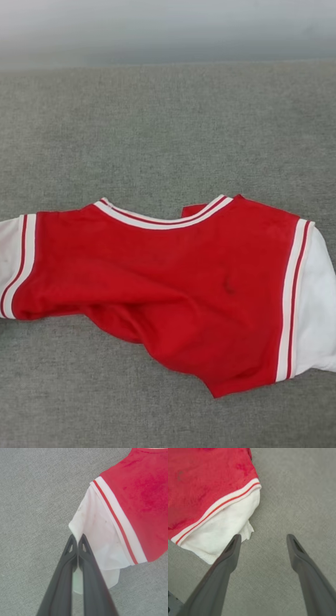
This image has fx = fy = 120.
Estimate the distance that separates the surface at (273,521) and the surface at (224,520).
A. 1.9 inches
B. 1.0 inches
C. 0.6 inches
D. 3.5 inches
D. 3.5 inches
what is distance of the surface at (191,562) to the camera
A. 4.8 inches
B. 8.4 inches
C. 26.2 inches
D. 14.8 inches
B. 8.4 inches
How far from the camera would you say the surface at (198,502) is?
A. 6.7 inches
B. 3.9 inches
A. 6.7 inches
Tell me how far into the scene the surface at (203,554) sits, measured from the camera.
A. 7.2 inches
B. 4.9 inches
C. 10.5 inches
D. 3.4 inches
A. 7.2 inches
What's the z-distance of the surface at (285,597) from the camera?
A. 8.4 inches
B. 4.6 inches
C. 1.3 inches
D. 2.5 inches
A. 8.4 inches
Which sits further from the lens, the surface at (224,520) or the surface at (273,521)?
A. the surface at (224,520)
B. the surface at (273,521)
B. the surface at (273,521)
